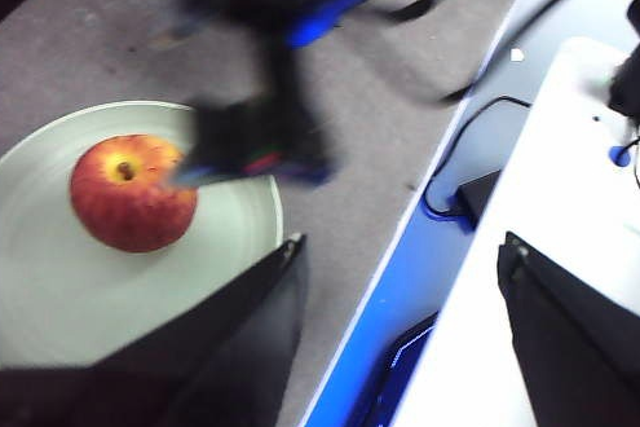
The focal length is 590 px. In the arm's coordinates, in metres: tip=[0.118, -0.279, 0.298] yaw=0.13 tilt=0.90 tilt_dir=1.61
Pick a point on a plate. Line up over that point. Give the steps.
Plate: pixel (69, 298)
Going straight down, the gripper lands at: (354, 417)
Offset right in the image ≈ -0.188 m
Offset up in the image ≈ 0.068 m
Image right, in the arm's axes = (cos(yaw), sin(yaw)) = (cos(0.13), sin(0.13)) = (0.992, 0.130)
Image up, in the arm's axes = (-sin(yaw), cos(yaw)) = (-0.130, 0.992)
Move = offset right × image right + offset up × image up = -0.188 × (0.992, 0.130) + 0.068 × (-0.130, 0.992) = (-0.195, 0.043) m
Target = tip + move = (0.118, -0.279) + (-0.195, 0.043) = (-0.077, -0.236) m
Distance to move = √((-0.195)² + 0.043²) = 0.200 m
Lined up to begin with (within 0.02 m)? 0.200 ≥ 0.02, so no
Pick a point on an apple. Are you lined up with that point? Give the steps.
Apple: pixel (124, 198)
Going straight down, the gripper lands at: (354, 417)
Offset right in the image ≈ -0.143 m
Offset up in the image ≈ 0.110 m
Image right, in the arm's axes = (cos(yaw), sin(yaw)) = (cos(0.13), sin(0.13)) = (0.992, 0.130)
Image up, in the arm's axes = (-sin(yaw), cos(yaw)) = (-0.130, 0.992)
Move = offset right × image right + offset up × image up = -0.143 × (0.992, 0.130) + 0.110 × (-0.130, 0.992) = (-0.156, 0.091) m
Target = tip + move = (0.118, -0.279) + (-0.156, 0.091) = (-0.038, -0.188) m
Distance to move = √((-0.156)² + 0.091²) = 0.181 m
Lined up (within 0.02 m)? 0.181 ≥ 0.02, so no
